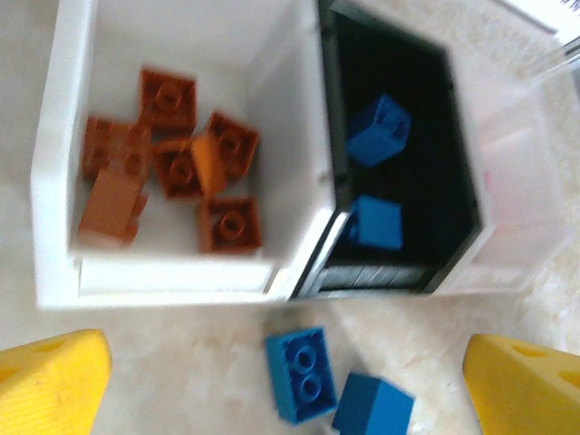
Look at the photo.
Going sideways, which direction moves the gripper away from the blue brick @ (379, 129): right or left?
left
To get the blue lego @ (301, 373) to the blue brick @ (379, 129), which way does it have to go in the frame: down or up?
up
